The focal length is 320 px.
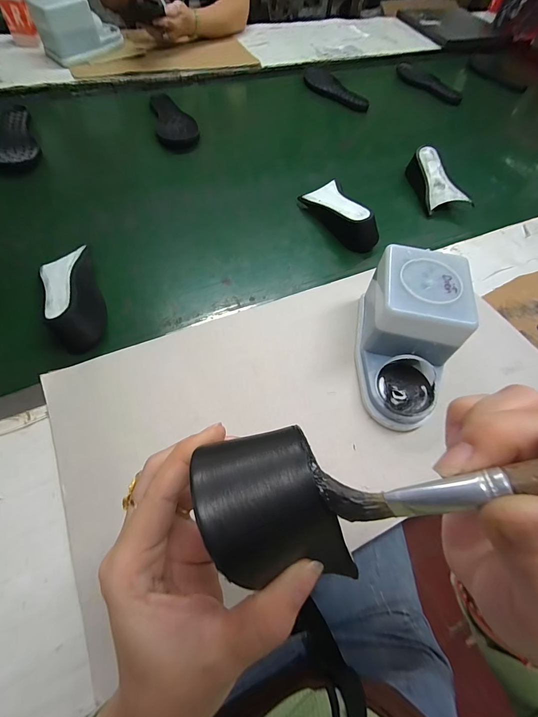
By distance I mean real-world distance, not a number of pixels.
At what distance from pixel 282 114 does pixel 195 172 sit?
31.4cm

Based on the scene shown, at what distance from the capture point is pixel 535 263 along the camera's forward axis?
524mm

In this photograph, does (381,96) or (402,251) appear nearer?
(402,251)

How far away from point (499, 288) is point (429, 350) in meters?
0.227

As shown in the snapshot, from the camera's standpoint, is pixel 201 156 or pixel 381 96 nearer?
pixel 201 156

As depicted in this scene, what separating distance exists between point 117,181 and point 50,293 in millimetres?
341

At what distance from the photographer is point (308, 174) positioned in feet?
2.190

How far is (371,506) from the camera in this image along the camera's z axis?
4.46 inches

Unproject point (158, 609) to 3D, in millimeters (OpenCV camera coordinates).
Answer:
(-48, 110, 141)

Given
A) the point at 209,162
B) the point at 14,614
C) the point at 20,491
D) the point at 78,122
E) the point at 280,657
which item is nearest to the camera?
the point at 14,614

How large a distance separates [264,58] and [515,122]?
0.932 metres

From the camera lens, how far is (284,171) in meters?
0.668

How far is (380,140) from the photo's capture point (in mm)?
758

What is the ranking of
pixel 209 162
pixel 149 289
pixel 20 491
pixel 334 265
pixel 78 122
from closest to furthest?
pixel 20 491 < pixel 149 289 < pixel 334 265 < pixel 209 162 < pixel 78 122

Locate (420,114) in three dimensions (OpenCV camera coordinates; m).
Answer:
(0.395, -0.638, 0.842)

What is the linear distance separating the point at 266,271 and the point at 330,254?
0.384 feet

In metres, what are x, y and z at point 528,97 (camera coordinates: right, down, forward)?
(0.854, -0.859, 1.060)

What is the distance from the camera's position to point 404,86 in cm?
90.9

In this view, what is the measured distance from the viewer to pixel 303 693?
0.296 metres

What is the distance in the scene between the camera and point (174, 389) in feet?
1.253

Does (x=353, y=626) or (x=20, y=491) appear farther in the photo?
(x=353, y=626)

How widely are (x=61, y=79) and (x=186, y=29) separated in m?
0.369

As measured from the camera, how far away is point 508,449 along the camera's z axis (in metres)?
0.105
